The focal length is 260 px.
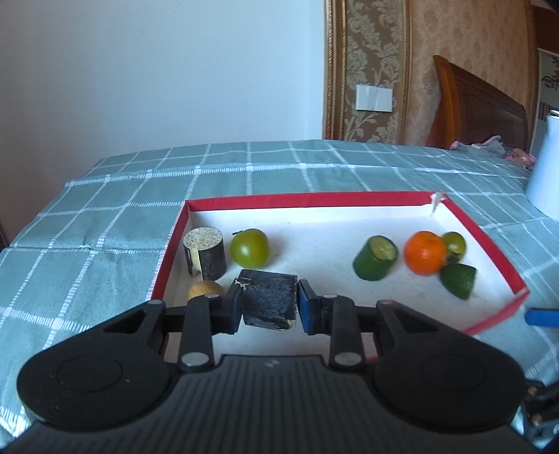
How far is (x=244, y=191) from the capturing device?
0.358m

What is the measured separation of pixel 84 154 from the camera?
24.35 inches

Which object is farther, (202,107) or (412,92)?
(412,92)

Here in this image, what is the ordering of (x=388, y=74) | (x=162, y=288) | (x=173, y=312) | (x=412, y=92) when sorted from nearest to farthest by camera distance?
(x=173, y=312) → (x=162, y=288) → (x=388, y=74) → (x=412, y=92)

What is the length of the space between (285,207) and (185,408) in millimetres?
243

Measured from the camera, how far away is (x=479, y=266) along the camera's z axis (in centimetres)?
21.1

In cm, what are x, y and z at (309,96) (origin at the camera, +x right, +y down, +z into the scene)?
(12.2, -40.6, 77.9)

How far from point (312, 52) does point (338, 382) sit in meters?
0.864

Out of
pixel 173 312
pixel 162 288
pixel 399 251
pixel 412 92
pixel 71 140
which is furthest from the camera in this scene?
pixel 412 92

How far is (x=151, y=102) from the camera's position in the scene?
63.1cm

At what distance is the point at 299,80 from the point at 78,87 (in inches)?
26.85

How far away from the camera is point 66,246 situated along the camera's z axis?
0.243 metres

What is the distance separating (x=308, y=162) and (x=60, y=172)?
2.444 ft

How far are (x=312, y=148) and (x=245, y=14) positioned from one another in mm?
479

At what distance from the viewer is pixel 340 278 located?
214 millimetres

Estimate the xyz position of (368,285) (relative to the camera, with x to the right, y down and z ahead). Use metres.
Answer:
(0.082, 0.055, 0.207)

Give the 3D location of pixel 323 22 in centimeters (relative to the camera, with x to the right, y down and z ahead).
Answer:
(15.2, -59.3, 60.0)

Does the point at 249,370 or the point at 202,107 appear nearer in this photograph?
the point at 249,370

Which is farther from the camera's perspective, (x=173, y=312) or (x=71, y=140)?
(x=71, y=140)

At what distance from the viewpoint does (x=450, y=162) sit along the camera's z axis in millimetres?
507

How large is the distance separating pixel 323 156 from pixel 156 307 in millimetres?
451

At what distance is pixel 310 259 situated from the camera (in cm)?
23.4

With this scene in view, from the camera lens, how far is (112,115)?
60.3 cm
